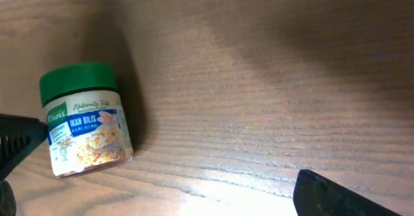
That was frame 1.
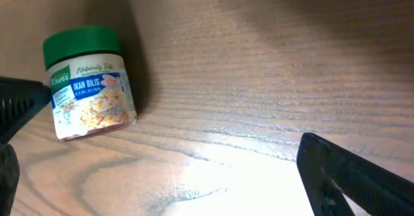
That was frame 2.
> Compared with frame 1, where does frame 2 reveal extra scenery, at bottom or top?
bottom
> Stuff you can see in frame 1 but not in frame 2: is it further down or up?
up
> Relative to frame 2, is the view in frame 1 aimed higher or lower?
higher
